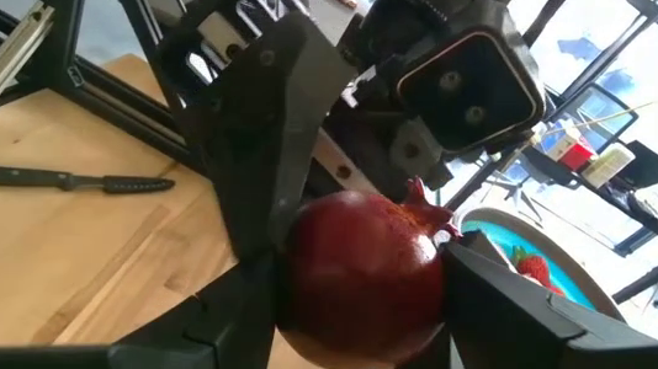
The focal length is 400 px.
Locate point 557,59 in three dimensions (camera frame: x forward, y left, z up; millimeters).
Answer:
(3140, -1796, 983)

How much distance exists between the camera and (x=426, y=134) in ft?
0.553

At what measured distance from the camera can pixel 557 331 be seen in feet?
0.199

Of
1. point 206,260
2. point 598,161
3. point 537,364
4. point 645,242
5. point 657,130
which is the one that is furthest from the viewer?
point 645,242

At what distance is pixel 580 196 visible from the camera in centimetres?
360.3

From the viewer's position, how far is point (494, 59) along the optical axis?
148 millimetres

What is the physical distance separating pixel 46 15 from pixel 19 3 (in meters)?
0.182

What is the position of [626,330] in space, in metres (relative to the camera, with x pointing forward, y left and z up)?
(0.062, -0.046, -0.023)

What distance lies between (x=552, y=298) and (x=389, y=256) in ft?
0.104

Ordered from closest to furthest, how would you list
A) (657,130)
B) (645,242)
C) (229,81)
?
(229,81), (657,130), (645,242)

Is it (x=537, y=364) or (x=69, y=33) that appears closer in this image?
(x=537, y=364)

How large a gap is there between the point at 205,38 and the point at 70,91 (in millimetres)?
479

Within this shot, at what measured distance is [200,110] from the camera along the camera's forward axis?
0.449 feet

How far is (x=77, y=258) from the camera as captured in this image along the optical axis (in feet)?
1.234

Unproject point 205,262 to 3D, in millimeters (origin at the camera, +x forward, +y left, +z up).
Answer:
(447, 139, -88)

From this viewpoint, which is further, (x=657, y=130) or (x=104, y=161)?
(x=657, y=130)

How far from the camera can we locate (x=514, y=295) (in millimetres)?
73

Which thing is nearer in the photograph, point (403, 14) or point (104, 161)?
point (403, 14)

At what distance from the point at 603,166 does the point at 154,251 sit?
2.192 m

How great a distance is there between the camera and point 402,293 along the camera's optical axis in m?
0.087

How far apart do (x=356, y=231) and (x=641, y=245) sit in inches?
179.75

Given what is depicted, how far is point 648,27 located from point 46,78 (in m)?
3.772

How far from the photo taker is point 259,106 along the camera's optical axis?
131 mm
